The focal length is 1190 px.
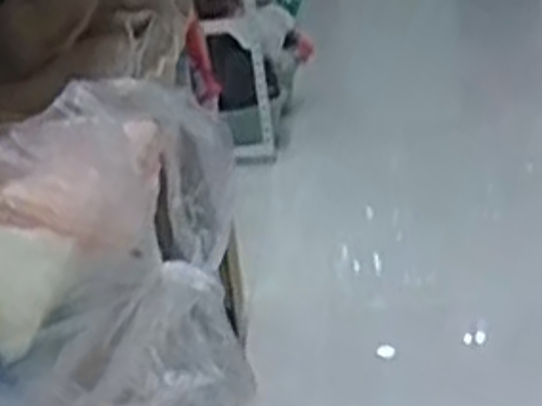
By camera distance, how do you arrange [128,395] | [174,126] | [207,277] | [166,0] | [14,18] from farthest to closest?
1. [166,0]
2. [14,18]
3. [174,126]
4. [207,277]
5. [128,395]

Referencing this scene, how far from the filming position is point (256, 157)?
2.562 meters

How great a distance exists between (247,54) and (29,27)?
4.551 feet

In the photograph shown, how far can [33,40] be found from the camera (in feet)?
3.606

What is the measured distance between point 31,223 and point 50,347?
85 mm

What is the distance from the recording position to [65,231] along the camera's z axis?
706mm

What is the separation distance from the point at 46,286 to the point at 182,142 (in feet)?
0.592

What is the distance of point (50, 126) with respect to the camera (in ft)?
2.369

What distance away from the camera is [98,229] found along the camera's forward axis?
0.723m

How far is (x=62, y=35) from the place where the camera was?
112.0cm

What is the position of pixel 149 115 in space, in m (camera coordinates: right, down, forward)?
(-0.080, -0.058, 0.795)

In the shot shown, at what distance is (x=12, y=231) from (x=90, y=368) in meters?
0.089

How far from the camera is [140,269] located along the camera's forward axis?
72.2 centimetres

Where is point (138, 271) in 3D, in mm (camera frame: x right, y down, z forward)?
(-80, 42, 722)

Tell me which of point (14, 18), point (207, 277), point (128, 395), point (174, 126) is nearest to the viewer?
point (128, 395)

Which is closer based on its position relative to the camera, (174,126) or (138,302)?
(138,302)

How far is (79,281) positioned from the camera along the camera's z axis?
0.690 m

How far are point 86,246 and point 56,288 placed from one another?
49mm

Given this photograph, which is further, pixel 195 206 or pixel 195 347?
pixel 195 206

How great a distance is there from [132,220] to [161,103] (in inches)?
3.94

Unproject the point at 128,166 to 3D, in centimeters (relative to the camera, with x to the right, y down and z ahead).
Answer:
(-8.8, -2.2, 74.5)

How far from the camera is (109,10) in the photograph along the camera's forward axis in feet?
3.888

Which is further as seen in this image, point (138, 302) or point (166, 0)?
point (166, 0)
